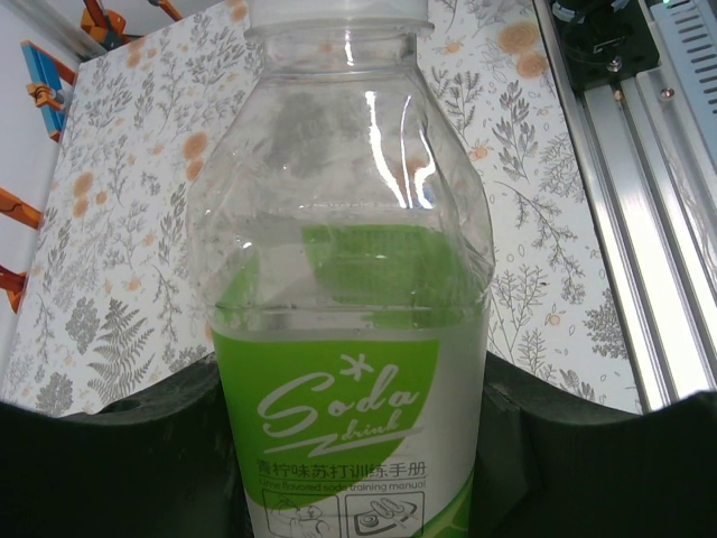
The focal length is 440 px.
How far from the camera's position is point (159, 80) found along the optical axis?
65.2 centimetres

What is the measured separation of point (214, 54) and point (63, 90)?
344 mm

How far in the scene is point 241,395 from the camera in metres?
0.09

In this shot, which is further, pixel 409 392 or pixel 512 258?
pixel 512 258

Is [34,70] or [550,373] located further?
[34,70]

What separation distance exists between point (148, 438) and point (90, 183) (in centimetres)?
68.5

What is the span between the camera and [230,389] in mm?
91

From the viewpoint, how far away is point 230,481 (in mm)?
95

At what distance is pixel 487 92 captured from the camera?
1.429 feet

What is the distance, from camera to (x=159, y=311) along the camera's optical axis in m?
0.50

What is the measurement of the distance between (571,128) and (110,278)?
546 mm

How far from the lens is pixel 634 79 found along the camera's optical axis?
0.39 meters

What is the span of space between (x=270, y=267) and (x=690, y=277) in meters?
0.36

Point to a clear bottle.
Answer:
(337,224)

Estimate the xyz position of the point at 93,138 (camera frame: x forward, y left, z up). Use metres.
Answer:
(0.666, 0.399, 0.201)

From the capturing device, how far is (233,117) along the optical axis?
56.4 cm

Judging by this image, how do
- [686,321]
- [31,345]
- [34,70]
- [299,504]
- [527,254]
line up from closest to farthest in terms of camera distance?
1. [299,504]
2. [686,321]
3. [527,254]
4. [31,345]
5. [34,70]

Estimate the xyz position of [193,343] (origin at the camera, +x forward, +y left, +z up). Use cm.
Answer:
(46.9, 17.2, -7.9)
